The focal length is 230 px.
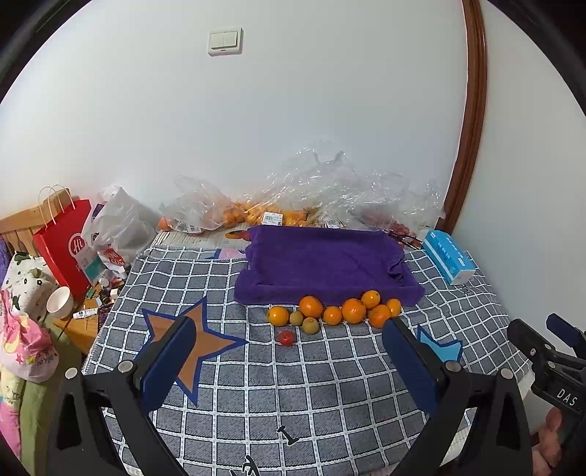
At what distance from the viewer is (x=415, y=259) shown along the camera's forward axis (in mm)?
525

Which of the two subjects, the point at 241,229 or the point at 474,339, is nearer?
the point at 474,339

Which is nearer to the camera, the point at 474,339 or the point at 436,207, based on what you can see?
the point at 474,339

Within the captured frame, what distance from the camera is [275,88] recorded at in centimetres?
47.0

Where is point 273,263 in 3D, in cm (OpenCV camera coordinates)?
(-3.4, 2.0, 47.0)

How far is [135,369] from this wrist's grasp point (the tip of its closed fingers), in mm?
90

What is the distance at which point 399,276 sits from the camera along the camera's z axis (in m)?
0.445

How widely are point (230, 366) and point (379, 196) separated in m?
0.487

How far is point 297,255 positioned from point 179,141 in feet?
1.521

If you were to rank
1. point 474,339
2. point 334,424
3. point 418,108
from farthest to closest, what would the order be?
point 418,108 > point 474,339 > point 334,424

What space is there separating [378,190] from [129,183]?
738mm

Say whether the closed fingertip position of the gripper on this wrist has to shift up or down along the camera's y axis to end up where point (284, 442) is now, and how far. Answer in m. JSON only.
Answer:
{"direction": "down", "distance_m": 0.197}

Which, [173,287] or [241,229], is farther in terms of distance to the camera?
[241,229]

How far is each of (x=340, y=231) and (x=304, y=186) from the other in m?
0.155

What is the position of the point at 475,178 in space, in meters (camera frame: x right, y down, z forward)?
(0.648, -0.265, 0.551)

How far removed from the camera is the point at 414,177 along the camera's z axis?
0.636 metres

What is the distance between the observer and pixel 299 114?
51.9cm

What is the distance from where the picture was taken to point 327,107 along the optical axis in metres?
0.509

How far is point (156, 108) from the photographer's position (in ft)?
1.490

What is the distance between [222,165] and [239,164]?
0.050 m

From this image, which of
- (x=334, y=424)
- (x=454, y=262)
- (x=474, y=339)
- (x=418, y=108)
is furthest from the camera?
(x=418, y=108)

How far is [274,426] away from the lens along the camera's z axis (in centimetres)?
22.3

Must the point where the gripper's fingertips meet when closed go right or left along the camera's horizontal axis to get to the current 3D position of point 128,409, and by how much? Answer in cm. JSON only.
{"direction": "left", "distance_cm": 5.0}

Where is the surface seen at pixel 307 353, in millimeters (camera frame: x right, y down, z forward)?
(28, 151, 318)

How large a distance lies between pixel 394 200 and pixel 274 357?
451 millimetres

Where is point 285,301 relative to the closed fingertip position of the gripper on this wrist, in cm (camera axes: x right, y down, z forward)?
(-0.6, 4.7, 25.9)

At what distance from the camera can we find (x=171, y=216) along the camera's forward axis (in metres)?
0.438
